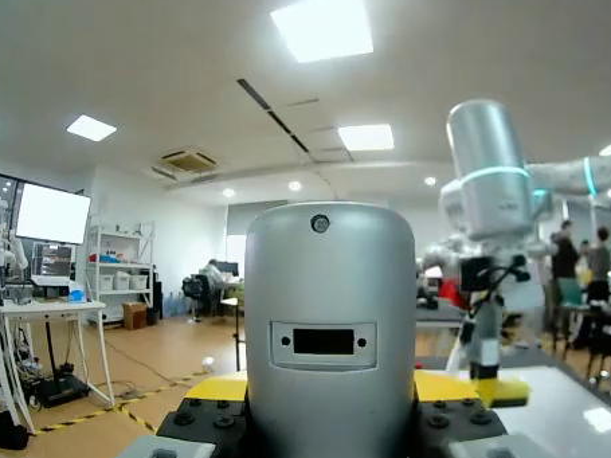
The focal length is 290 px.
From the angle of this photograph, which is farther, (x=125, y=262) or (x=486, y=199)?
(x=125, y=262)

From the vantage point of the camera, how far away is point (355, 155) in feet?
12.750

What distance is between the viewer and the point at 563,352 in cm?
168.9

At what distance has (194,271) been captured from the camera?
542.3 centimetres

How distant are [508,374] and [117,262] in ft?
15.363

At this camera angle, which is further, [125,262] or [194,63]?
[125,262]

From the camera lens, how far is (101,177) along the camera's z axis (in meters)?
3.790

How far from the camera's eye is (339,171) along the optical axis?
4.278 m

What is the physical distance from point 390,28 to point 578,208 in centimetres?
421.1

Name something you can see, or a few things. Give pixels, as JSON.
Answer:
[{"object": "probe", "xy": [331, 284]}]

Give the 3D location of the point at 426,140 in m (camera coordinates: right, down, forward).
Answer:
(1.478, -1.140, 3.216)

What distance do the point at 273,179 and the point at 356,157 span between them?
57.13 inches

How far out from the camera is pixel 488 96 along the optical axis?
2089mm

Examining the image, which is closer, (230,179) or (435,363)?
(435,363)

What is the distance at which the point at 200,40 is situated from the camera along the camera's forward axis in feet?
5.625

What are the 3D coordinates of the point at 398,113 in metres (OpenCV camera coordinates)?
(0.943, -1.240, 2.721)

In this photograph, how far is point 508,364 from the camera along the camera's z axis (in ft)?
1.787

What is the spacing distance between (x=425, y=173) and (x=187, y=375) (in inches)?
162.91
